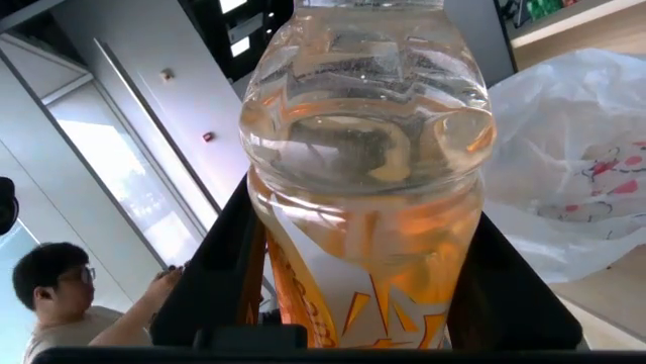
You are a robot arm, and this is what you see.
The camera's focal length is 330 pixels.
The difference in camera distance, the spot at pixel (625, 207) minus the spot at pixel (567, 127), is -11 centimetres.
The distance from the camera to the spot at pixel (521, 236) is 32 centimetres.
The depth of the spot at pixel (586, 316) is 30 centimetres.
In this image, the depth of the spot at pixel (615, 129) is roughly 44 centimetres.
